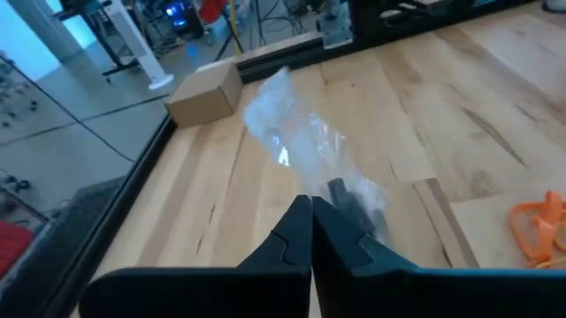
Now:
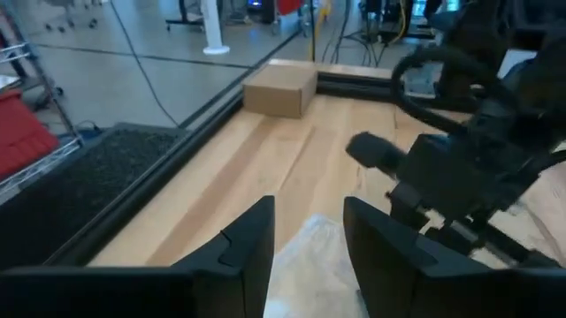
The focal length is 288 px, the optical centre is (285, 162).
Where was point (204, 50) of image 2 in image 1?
[150, 87]
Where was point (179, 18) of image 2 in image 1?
[114, 66]
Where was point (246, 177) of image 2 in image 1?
[193, 192]
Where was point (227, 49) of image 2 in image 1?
[171, 76]
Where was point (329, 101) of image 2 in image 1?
[257, 85]
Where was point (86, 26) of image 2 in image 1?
[28, 111]
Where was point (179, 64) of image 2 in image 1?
[132, 110]
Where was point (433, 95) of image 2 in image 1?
[351, 39]
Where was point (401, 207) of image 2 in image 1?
moved
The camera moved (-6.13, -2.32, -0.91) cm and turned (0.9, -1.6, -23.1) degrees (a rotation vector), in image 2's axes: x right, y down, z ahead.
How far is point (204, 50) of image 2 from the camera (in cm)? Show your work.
In image 1: (150, 87)
Lens distortion: small
Without the rotation = (150, 87) rotated by (-0.9, 1.6, 23.1) degrees = (199, 48)
Disparity in x = 199 − 204 = -5 px, too small to triangulate
Depth by eye ≈ 322.5 cm
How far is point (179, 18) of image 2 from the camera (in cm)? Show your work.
In image 1: (114, 66)
Lens distortion: small
Without the rotation = (114, 66) rotated by (-0.9, 1.6, 23.1) degrees = (175, 16)
Disparity in x = 175 − 179 = -4 px, too small to triangulate
Depth by eye ≈ 381.8 cm
